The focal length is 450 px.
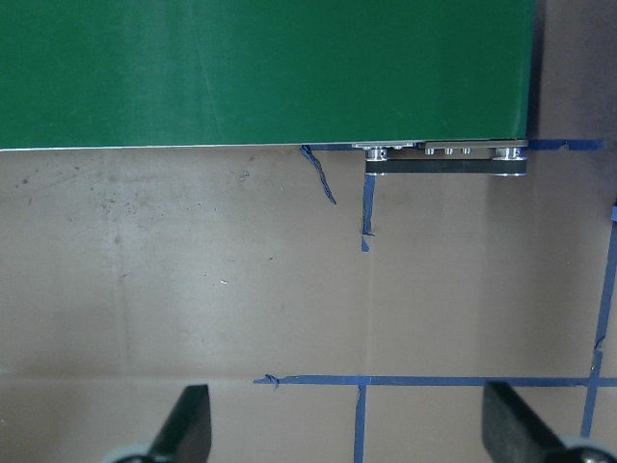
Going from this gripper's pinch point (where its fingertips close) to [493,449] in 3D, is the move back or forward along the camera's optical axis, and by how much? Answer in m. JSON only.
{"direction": "back", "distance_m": 0.023}

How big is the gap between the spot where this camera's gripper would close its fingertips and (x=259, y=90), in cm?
24.8

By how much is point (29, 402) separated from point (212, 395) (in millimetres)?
198

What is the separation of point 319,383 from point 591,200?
320 millimetres

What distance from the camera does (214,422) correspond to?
47.8cm

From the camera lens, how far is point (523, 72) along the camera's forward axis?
1.096ft

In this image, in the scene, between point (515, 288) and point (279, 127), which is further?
point (515, 288)

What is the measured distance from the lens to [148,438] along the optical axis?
1.585ft

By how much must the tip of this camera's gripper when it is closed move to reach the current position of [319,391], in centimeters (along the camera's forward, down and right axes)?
(30.7, 10.9, -0.2)

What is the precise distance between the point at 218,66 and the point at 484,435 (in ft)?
0.978

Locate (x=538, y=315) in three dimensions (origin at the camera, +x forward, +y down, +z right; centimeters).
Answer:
(44.6, 8.4, 22.7)

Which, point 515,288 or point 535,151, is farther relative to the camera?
point 515,288

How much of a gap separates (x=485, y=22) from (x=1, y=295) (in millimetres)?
508

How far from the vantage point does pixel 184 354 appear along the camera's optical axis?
462 millimetres

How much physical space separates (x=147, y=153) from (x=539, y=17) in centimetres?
37.2

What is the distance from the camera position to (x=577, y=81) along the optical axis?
40.0cm

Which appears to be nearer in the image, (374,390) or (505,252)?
(505,252)

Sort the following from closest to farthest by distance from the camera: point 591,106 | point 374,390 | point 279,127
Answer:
1. point 279,127
2. point 591,106
3. point 374,390

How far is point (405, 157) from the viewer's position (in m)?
0.365

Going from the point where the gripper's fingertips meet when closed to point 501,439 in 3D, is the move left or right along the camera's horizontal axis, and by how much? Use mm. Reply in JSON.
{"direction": "right", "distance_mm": 44}

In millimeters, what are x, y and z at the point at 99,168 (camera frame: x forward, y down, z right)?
(425, -60, -200)

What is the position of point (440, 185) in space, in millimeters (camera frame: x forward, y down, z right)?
(422, -43, 122)

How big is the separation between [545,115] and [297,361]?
1.096ft

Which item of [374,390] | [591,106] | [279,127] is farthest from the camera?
[374,390]

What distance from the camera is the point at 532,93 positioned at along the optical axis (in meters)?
0.403

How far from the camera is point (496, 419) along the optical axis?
0.134 m

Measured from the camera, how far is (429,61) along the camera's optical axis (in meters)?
0.333
